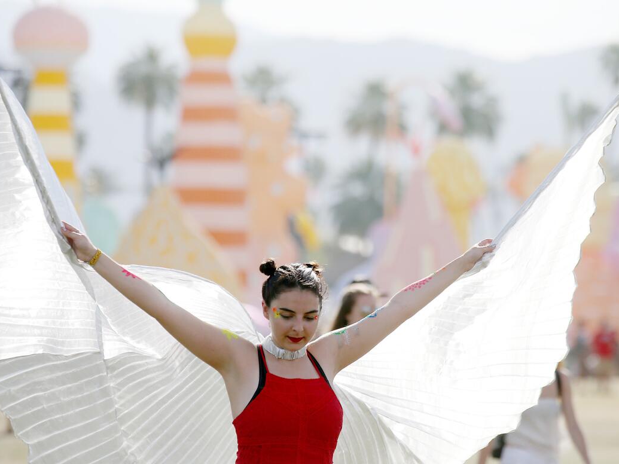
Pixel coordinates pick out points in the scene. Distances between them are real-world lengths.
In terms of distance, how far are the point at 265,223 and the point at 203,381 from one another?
2229 centimetres

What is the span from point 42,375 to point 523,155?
239 ft

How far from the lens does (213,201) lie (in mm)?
19057

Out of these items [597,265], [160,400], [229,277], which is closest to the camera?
[160,400]

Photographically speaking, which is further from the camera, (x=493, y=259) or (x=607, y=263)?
(x=607, y=263)

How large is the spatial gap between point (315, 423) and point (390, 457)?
109 centimetres

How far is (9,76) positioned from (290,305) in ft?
50.7

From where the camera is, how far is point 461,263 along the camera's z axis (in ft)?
15.0

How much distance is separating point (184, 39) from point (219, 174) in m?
2.25

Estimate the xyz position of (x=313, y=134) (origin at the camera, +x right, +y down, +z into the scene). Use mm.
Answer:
(117, -3191, 38782)

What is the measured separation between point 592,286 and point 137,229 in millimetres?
26943

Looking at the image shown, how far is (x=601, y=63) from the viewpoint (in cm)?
7545

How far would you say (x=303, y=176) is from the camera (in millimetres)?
28468

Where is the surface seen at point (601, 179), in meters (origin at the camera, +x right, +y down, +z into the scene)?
(1.14, -0.20, 4.63)

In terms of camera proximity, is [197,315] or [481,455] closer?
[197,315]

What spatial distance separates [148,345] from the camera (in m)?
4.60

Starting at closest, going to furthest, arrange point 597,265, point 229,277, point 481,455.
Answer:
point 481,455
point 229,277
point 597,265

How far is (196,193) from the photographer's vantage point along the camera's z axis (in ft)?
62.9

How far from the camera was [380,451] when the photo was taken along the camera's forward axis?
4.86m

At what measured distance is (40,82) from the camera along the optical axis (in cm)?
1827

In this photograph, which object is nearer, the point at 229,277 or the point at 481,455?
the point at 481,455

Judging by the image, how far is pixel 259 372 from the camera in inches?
155

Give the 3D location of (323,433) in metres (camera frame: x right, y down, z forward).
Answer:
(0.04, 0.65, 3.86)
